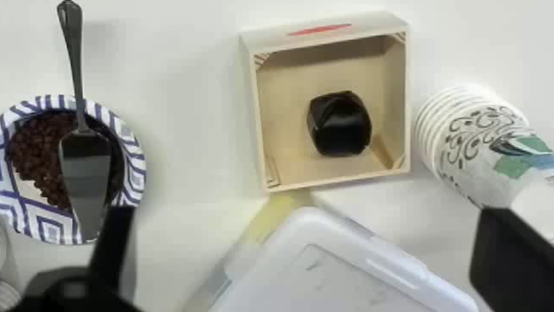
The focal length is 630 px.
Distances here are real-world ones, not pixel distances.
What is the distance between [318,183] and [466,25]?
0.678 ft

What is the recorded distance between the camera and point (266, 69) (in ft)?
1.990

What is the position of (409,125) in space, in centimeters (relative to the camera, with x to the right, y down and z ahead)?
(11.9, -2.8, 60.0)

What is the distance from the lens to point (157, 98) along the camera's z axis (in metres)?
0.619

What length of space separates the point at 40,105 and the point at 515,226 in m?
0.508

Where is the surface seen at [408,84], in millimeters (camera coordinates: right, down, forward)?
(115, -64, 585)

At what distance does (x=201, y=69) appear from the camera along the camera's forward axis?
2.016 feet

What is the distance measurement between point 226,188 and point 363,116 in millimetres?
166

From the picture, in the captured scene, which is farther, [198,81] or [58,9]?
[198,81]

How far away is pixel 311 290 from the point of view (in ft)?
1.888

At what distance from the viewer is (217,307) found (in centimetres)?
57.3

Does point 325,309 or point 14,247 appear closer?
point 325,309

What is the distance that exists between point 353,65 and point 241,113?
117 millimetres

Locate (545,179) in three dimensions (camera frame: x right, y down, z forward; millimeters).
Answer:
(204, 18, 521)

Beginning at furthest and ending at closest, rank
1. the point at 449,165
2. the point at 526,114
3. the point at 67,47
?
the point at 526,114
the point at 449,165
the point at 67,47

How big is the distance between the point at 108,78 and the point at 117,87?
13mm

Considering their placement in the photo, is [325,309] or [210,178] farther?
[210,178]

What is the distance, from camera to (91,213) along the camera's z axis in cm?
61.2

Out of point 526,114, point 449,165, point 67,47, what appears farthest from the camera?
point 526,114

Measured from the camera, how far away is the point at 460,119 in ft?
2.007

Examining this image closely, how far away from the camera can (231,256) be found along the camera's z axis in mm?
656

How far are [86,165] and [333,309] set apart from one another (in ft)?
0.871

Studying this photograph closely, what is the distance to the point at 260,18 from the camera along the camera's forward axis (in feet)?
1.981
